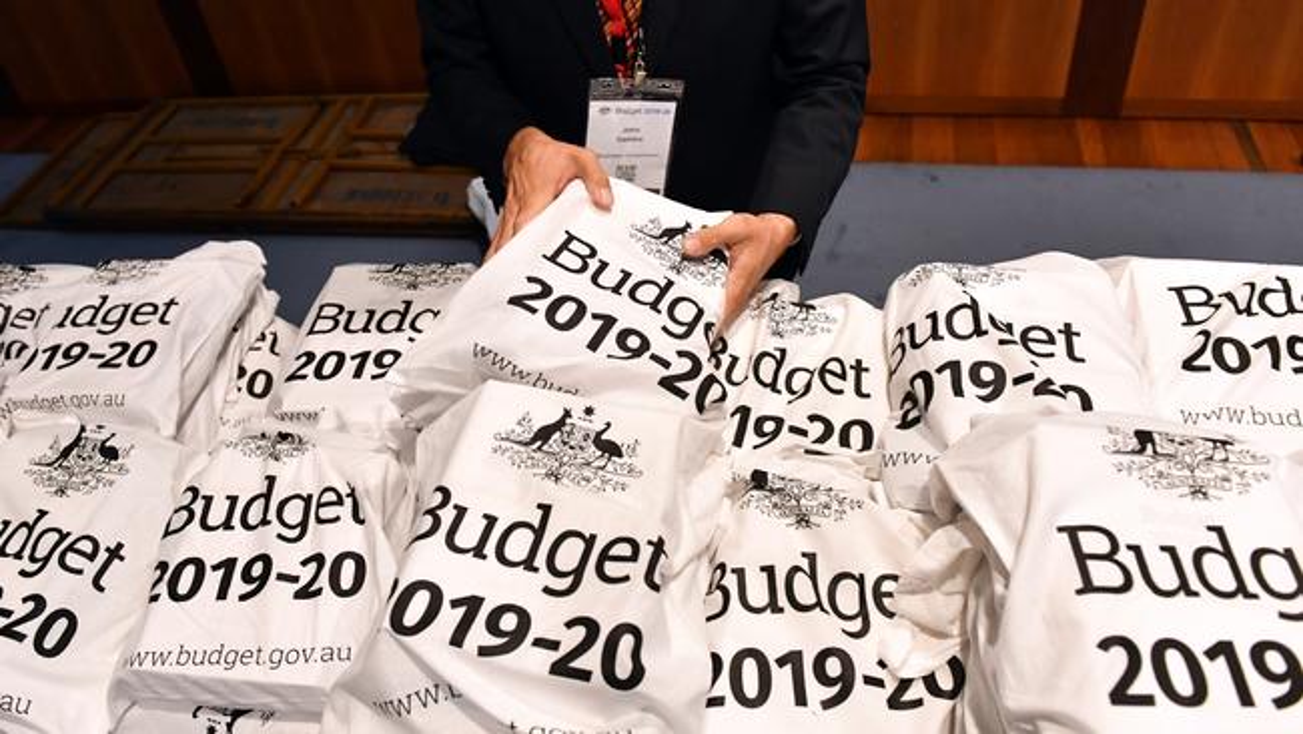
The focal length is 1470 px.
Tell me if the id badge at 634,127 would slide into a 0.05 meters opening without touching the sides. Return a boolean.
False
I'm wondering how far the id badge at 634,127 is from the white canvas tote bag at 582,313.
Around 0.28 meters
